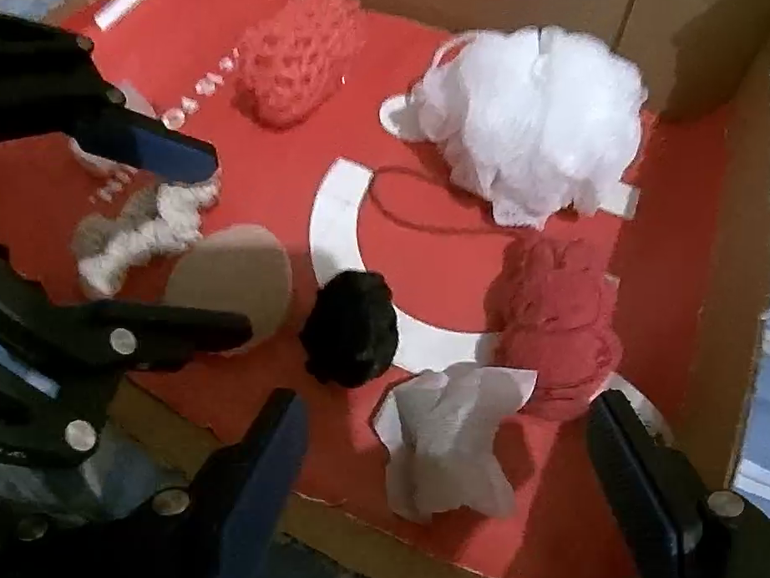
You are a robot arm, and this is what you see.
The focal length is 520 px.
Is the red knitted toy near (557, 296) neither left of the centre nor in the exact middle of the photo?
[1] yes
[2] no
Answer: [1] yes
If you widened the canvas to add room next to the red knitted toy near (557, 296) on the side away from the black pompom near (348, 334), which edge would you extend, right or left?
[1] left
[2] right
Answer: [2] right
